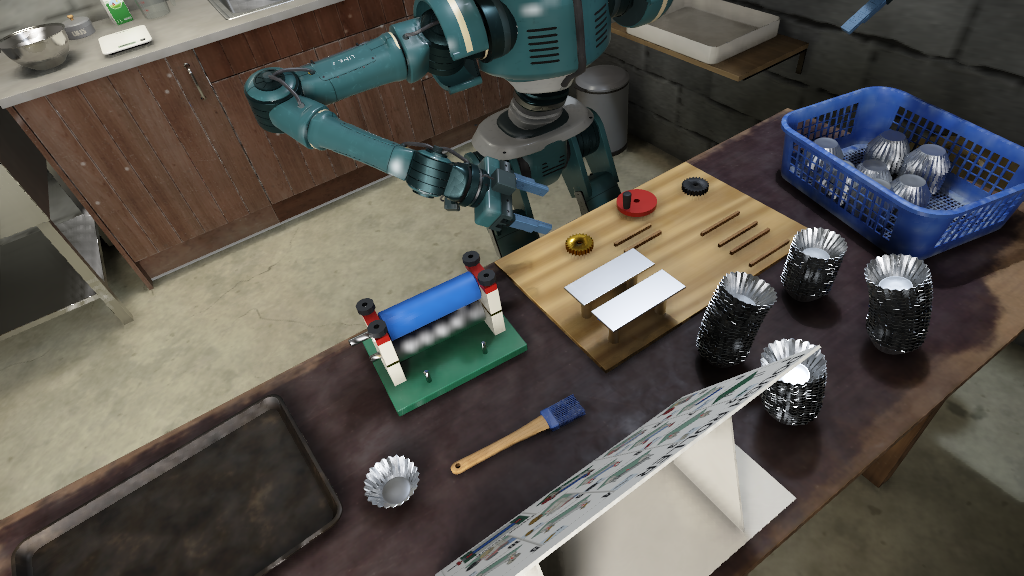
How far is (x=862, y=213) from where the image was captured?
101.8cm

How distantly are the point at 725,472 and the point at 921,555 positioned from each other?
1172mm

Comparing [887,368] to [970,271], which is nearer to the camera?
[887,368]

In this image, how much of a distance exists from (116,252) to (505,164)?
2.625 m

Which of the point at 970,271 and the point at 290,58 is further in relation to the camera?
the point at 290,58

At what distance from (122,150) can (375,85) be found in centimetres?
172.1

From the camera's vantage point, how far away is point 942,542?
1.445 m

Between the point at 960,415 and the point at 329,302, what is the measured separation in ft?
7.153

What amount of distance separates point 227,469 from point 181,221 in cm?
195.5

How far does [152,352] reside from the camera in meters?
2.258

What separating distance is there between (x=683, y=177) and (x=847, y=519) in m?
1.031

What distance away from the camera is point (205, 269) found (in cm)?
259.5

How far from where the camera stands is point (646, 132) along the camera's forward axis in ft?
9.452

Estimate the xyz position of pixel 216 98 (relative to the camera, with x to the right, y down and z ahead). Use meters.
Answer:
(-1.164, -0.746, 2.264)

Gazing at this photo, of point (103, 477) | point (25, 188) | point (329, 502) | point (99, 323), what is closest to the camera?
point (329, 502)

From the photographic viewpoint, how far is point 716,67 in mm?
1897

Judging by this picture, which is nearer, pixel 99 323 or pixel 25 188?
pixel 25 188

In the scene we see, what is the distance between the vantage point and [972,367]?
829 millimetres

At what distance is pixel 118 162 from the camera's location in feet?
7.214

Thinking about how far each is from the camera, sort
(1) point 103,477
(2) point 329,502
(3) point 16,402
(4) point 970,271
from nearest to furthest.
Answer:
(2) point 329,502
(1) point 103,477
(4) point 970,271
(3) point 16,402

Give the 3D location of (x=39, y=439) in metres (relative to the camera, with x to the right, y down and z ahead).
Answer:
(-1.658, 0.532, 2.017)

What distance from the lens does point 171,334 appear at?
7.605 feet

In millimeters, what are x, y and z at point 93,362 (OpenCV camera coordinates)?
(-1643, 293, 2257)
